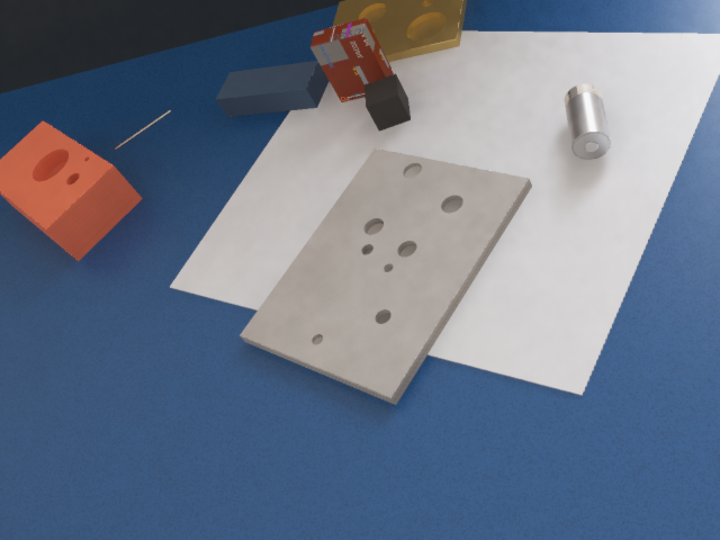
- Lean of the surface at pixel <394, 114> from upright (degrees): 0
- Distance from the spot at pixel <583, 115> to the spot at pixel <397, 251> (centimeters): 15.7
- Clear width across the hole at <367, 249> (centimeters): 0.9
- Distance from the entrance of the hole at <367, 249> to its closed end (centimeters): 0.6
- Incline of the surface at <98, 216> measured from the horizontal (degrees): 90
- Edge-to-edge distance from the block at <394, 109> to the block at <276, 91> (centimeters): 6.3
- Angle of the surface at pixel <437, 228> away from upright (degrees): 90
